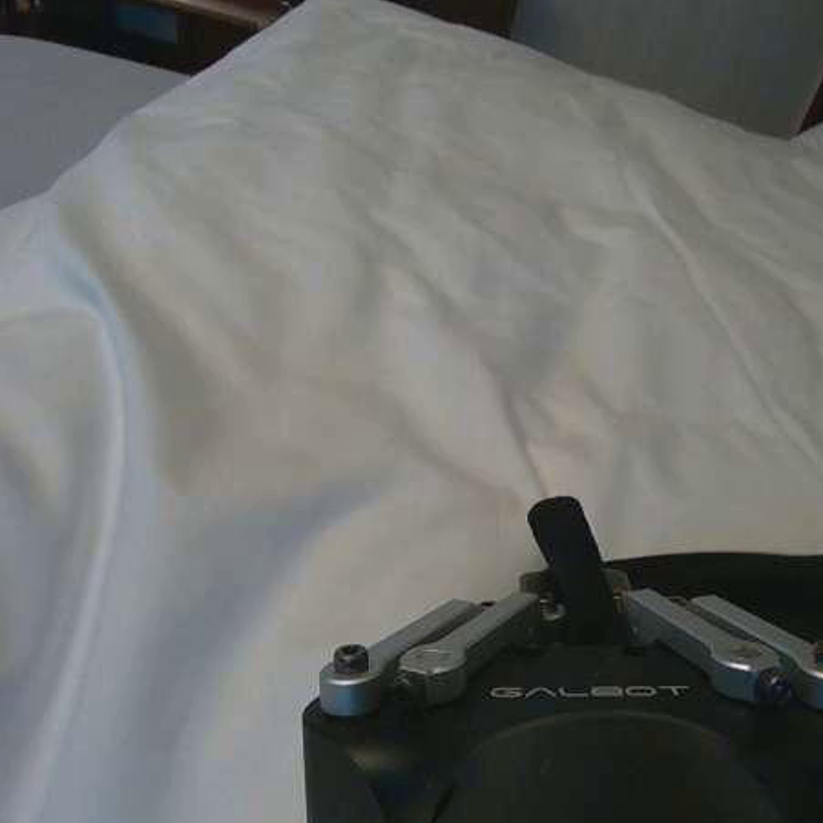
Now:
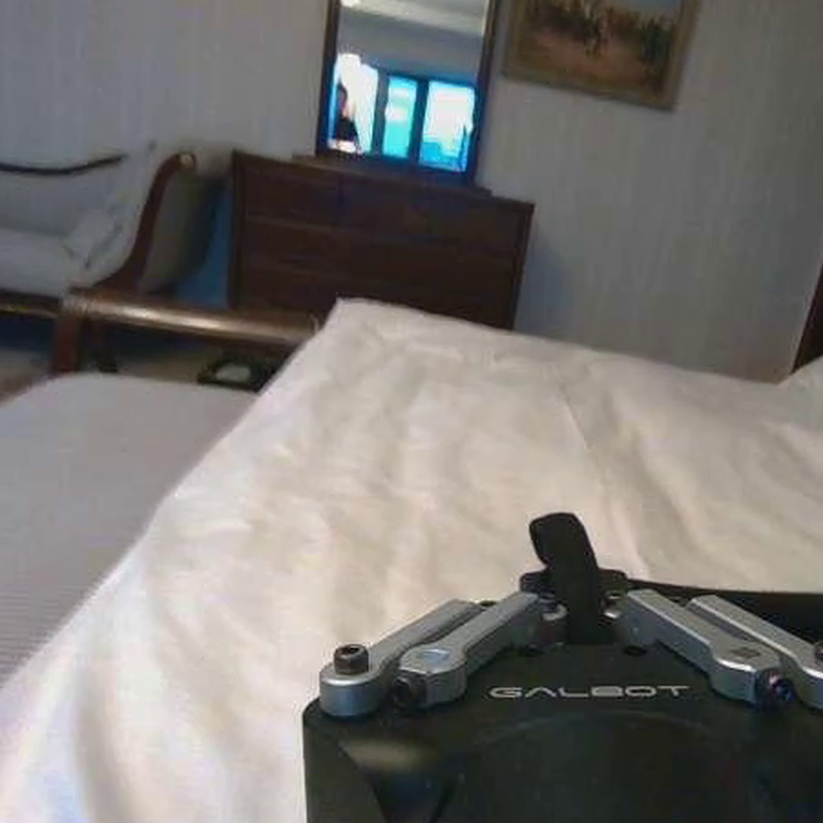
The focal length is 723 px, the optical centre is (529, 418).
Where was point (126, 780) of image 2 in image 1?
[122, 261]
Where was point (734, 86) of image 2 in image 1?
out of view
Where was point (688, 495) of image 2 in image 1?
[700, 183]
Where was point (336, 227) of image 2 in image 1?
out of view
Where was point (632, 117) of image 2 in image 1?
out of view
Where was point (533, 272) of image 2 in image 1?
[526, 15]
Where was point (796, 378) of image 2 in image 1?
[803, 136]
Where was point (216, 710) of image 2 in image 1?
[214, 233]
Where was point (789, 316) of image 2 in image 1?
[794, 97]
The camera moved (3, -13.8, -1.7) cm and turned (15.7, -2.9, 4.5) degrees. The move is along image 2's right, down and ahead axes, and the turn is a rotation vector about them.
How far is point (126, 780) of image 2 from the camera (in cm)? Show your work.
Match in image 1: (122, 261)
Lens distortion: small
Corrected for the turn = (122, 261) rotated by (-15.7, 2.9, -4.5) degrees = (172, 492)
Shift in y = 492 - 780 = -288 px
Pixels from centre = 492 - 418 = 74 px
Depth = (focal length * move down - pixels from centre * move ahead) / shift = (723 * (-13.8) - 74 * (-1.7)) / (-288) = (-9977.4 - (-125.8)) / (-288) = -9851.6 / (-288) = 34.2 cm
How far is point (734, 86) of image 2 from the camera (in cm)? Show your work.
Match in image 1: out of view, so can't triangulate
Estimated depth: about 325.3 cm
